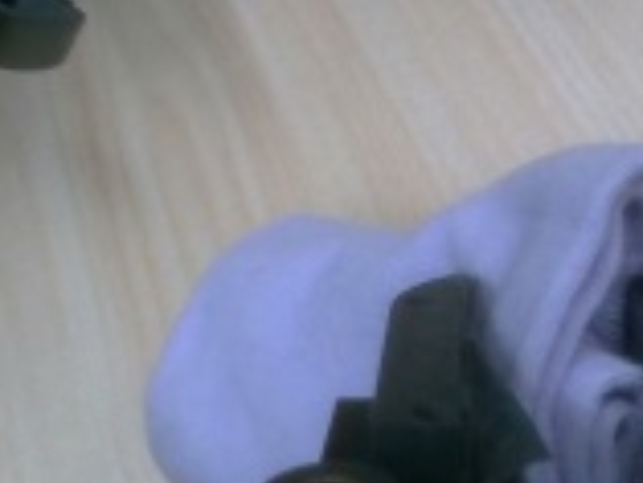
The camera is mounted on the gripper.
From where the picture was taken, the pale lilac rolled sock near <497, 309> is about 9 cm away.
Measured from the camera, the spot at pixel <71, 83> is 21 cm away.
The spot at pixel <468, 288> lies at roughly 9 cm from the camera.
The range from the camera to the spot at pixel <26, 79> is 21 cm.
